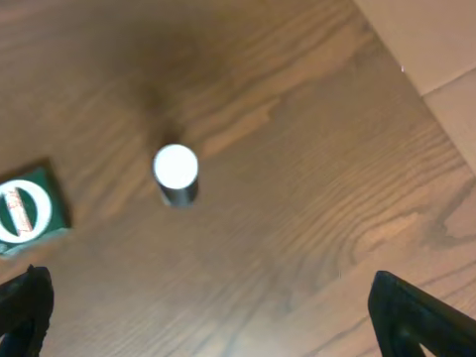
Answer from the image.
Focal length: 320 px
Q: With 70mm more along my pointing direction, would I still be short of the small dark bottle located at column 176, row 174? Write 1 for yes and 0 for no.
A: 1
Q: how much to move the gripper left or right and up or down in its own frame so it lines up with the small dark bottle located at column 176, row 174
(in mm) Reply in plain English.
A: The gripper should go 26mm to the left and 23mm down.
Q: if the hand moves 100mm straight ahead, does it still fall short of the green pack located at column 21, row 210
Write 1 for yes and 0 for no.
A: 1
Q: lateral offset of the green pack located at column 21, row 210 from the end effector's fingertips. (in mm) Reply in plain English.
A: Just about 171mm to the left.
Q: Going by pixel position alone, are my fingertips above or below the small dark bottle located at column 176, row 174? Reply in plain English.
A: In the image, the fingertips are below the small dark bottle located at column 176, row 174.
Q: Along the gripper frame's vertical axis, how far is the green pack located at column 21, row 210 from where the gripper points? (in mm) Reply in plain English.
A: The gripper's vertical error to the green pack located at column 21, row 210, expressed in its own frame, is 76mm down.
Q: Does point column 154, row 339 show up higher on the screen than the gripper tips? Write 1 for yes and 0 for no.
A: 0.
